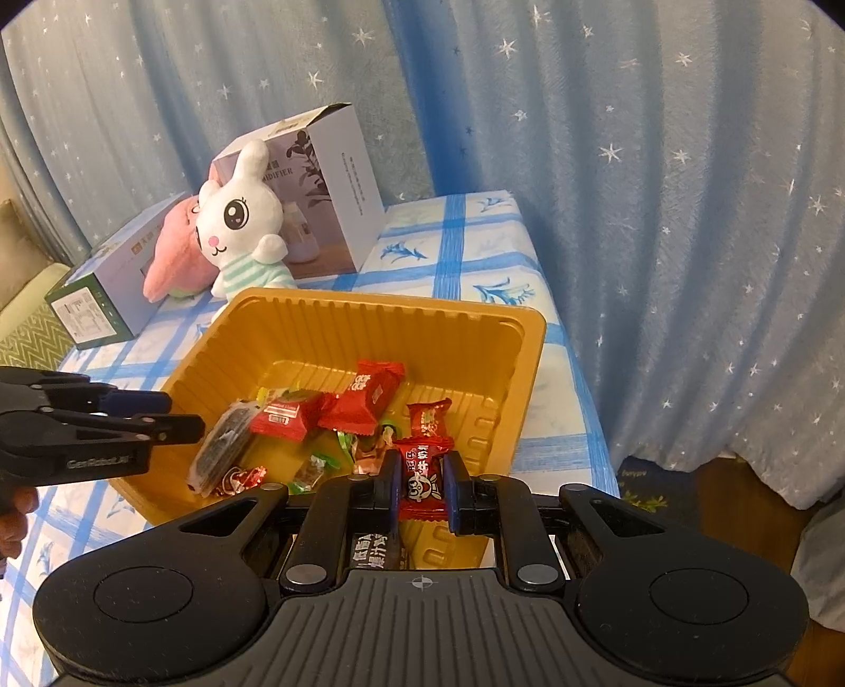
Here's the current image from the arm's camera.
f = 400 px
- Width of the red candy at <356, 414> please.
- That'd be about 3.1 cm.
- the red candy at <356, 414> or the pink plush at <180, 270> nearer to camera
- That would be the red candy.
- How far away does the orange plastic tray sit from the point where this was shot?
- It's 26.5 cm away.
